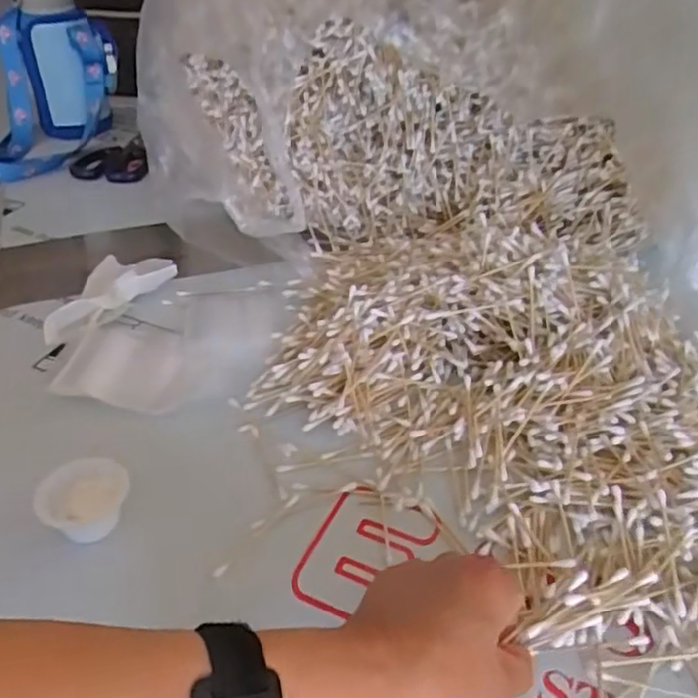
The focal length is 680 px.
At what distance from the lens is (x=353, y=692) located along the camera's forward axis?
0.27m

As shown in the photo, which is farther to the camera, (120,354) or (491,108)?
(491,108)

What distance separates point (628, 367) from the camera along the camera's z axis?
0.52 meters

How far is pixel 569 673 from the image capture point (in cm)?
36.1

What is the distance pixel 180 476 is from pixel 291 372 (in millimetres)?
117

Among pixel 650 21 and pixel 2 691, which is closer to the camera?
pixel 2 691

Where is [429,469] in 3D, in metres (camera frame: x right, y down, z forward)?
(0.055, 0.083, 0.468)

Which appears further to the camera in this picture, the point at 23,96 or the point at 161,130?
the point at 23,96

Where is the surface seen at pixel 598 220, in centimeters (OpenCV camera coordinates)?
(23.9, -12.3, 65.5)

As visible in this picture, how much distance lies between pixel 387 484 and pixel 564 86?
1.454 ft

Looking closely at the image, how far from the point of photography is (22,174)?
32.72 inches

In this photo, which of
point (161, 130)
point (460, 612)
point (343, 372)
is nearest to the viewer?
point (460, 612)

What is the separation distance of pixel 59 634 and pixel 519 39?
627 millimetres

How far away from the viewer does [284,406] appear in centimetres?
51.1

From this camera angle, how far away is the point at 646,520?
0.41 m

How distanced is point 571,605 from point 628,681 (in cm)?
4.8

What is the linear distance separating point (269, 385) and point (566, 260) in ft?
0.83

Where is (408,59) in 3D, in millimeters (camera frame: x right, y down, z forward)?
(54, -266, 627)

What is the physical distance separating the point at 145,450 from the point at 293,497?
4.43 inches

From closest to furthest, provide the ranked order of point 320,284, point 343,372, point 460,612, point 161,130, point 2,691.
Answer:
point 2,691 < point 460,612 < point 343,372 < point 320,284 < point 161,130

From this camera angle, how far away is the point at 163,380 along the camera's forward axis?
0.52 m

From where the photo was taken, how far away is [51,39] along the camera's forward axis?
0.84 m

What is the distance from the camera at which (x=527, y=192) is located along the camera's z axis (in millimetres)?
666
